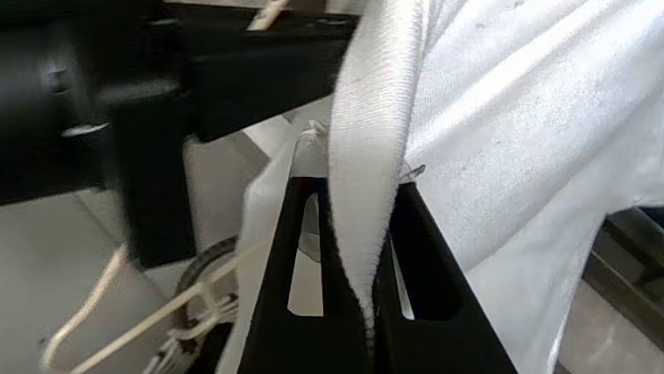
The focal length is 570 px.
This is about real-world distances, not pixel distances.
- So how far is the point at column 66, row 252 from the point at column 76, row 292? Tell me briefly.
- Around 6.2 cm.
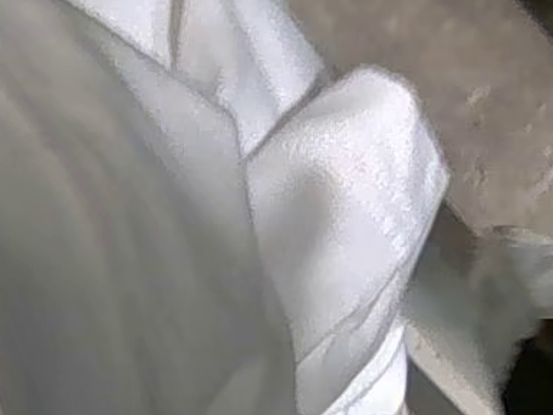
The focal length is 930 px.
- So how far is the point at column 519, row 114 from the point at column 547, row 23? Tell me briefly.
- Around 4.1 cm.
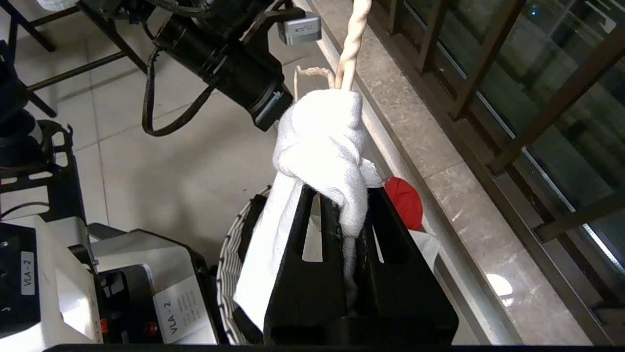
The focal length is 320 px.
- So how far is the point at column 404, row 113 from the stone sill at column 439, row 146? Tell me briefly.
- Around 10.9 cm.
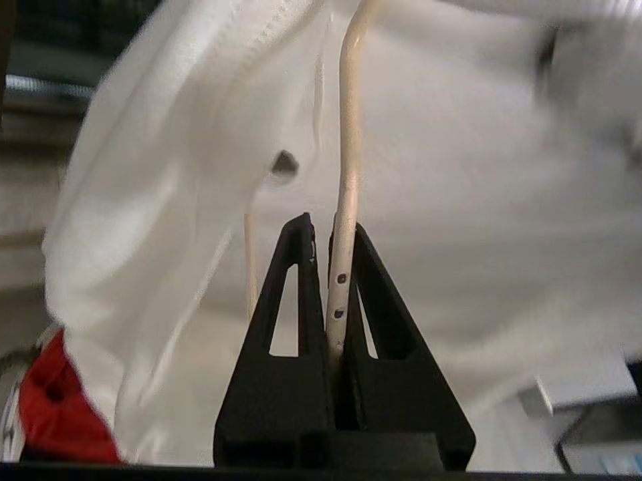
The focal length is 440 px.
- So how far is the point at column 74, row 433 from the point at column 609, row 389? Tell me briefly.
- Around 139.3 cm.
